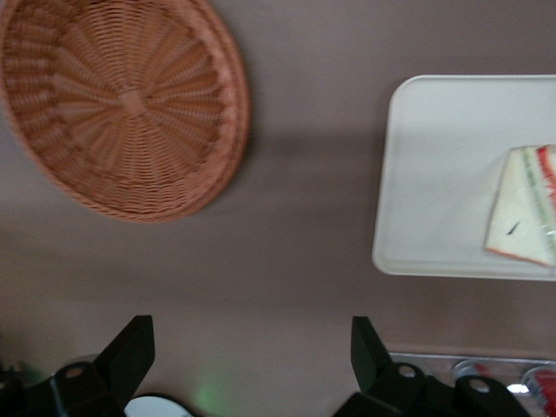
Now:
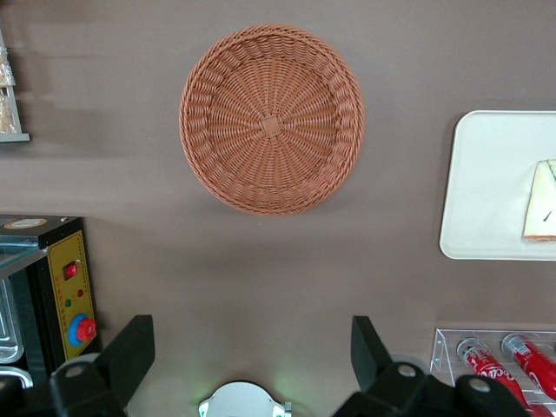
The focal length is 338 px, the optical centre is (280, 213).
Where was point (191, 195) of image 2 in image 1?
[58, 191]
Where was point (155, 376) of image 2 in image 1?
hidden
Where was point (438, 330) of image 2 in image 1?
hidden
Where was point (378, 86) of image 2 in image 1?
[277, 40]
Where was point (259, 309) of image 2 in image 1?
[162, 321]
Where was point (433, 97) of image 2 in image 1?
[359, 56]
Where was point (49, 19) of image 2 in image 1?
out of view
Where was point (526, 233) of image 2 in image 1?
[488, 244]
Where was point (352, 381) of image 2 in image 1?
[278, 399]
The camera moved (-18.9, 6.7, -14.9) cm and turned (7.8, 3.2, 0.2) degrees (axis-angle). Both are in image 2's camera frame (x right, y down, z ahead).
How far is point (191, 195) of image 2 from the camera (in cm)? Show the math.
Match in image 1: (58, 191)
Lens distortion: small
With the camera's turn undone = (58, 191) rotated by (-7.8, -3.2, -0.2) degrees = (30, 238)
Shift in x = 30 - 191 = -161 px
Pixels from centre = 30 - 280 = -250 px
Depth = (focal length · move right - pixels from centre · move ahead) / shift = (338 · (-18.9) - (-250) · (-14.9)) / (-161) = (-6388.2 - 3725) / (-161) = -10113.2 / (-161) = 62.8 cm
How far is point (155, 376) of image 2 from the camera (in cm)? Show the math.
Match in image 1: hidden, so can't triangulate
Estimated depth ≈ 73.1 cm
